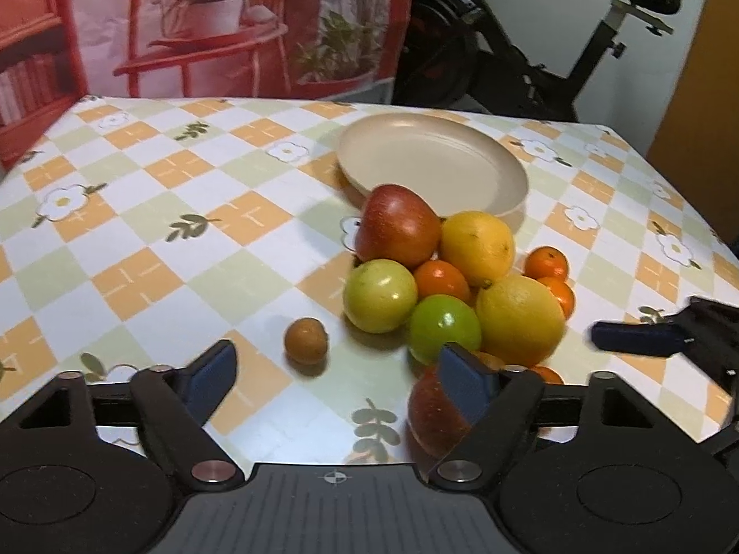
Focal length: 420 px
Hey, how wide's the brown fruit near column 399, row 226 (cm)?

About 5.7 cm.

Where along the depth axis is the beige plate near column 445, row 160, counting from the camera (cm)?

About 43.4 cm.

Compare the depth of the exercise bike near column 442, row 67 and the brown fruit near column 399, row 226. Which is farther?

The exercise bike.

